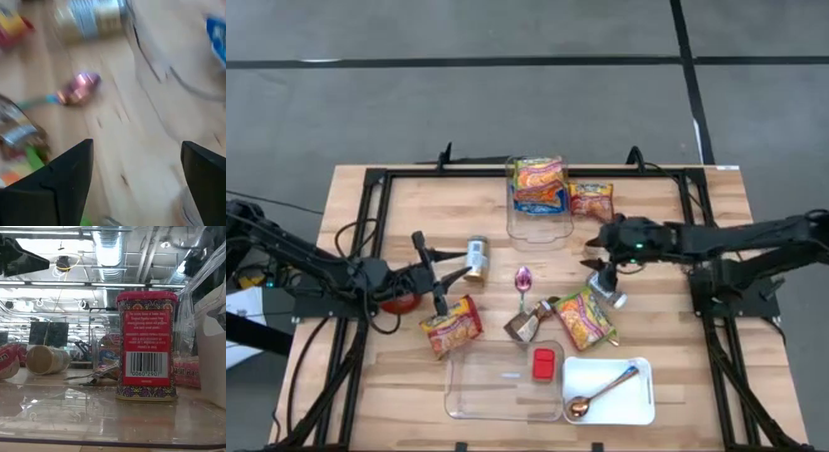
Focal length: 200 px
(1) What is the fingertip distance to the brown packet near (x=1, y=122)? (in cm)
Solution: 19.4 centimetres.
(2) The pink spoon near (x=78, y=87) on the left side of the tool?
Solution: Yes.
